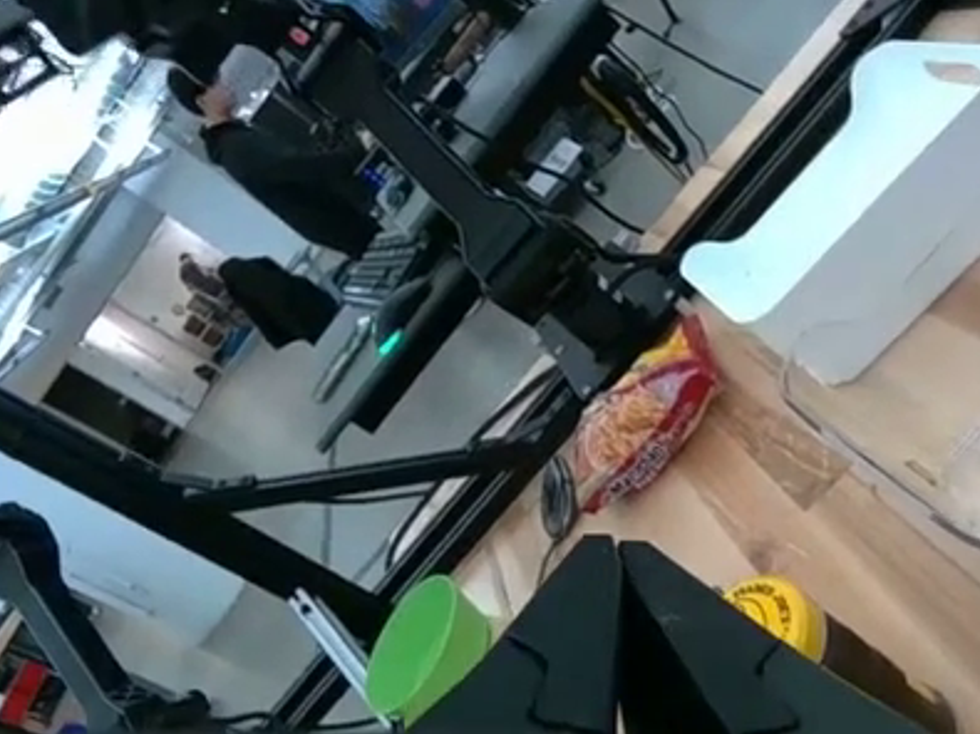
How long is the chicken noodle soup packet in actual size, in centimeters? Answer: 13.8
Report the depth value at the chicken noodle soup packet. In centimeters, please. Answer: 57.7
